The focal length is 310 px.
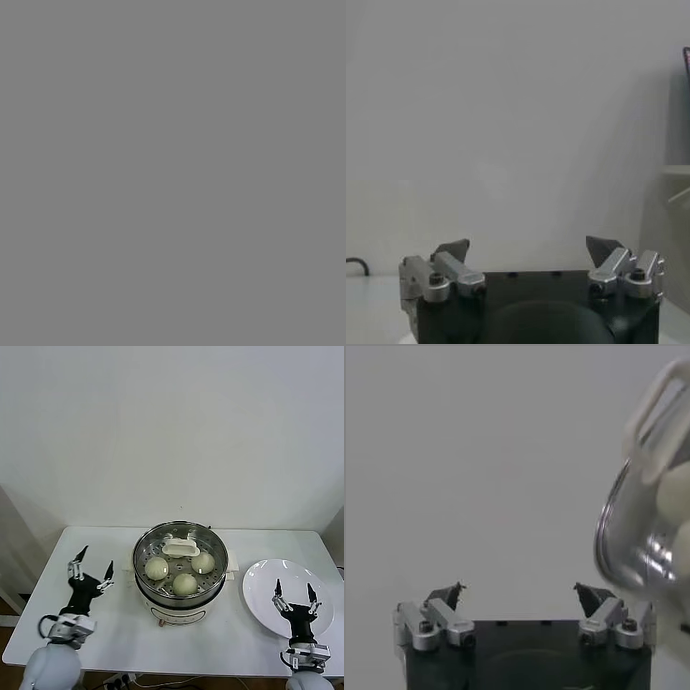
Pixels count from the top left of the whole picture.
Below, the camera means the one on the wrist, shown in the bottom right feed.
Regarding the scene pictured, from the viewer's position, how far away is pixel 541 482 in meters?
0.468

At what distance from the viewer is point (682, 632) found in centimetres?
23.6

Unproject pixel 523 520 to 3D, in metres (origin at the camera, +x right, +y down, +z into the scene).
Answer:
(0.008, 0.004, 0.465)

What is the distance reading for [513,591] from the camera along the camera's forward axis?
0.462m

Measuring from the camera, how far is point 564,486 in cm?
46.7

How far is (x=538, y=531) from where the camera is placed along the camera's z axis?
1.525 feet

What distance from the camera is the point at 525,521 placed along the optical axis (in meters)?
0.465

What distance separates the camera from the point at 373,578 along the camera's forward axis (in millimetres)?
461

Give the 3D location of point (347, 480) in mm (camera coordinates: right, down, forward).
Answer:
(-264, -57, 460)

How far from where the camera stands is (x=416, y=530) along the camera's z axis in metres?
0.464

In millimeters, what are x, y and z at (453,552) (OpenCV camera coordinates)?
(-100, 52, 464)

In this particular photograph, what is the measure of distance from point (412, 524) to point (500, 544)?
13.8 cm

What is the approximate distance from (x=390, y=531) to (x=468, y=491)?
0.135 m

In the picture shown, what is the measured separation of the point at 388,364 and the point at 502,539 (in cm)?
32.2

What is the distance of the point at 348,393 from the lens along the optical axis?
45.8 cm
